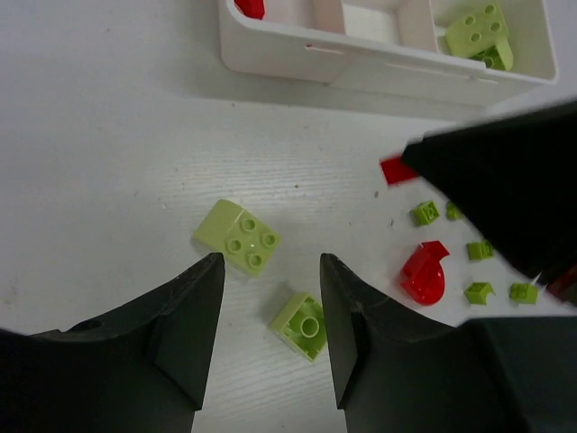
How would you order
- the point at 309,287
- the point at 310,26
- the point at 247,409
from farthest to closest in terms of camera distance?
1. the point at 310,26
2. the point at 309,287
3. the point at 247,409

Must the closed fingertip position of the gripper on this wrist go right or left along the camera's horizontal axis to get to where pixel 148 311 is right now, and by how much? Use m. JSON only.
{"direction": "left", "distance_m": 0.028}

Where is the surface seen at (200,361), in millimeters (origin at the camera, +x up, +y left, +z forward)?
(-43, 28, 109)

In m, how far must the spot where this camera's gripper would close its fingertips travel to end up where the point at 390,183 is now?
0.08

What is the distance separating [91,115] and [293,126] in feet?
0.45

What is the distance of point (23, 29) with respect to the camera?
8.25 inches

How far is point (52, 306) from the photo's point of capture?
19.4 cm

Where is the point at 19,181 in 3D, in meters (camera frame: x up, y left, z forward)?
(0.023, 0.154, 0.197)

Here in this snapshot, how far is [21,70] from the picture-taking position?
0.21 metres

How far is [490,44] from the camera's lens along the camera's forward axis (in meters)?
0.32

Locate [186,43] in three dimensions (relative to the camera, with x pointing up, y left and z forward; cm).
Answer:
(12.5, 7.4, 24.6)

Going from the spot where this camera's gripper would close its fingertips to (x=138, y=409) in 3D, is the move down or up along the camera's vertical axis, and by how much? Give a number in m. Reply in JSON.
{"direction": "down", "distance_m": 0.021}

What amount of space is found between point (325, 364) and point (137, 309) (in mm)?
193

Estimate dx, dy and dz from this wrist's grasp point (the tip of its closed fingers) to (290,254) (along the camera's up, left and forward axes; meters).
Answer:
(-0.007, -0.006, 0.103)

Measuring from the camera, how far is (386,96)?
1.009 ft

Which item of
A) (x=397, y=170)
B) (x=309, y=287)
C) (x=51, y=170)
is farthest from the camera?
(x=309, y=287)

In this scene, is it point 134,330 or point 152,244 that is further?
point 152,244

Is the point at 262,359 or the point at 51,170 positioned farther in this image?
the point at 262,359

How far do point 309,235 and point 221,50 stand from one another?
0.14 meters

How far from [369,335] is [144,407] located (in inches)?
1.84

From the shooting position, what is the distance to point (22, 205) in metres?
0.20

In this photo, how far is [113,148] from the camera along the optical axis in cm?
21.8

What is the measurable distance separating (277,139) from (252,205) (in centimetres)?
5.4

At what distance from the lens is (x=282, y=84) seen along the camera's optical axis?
271 millimetres

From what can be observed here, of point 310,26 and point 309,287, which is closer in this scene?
point 309,287

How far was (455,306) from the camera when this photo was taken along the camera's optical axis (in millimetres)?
302

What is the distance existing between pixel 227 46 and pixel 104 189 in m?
0.12
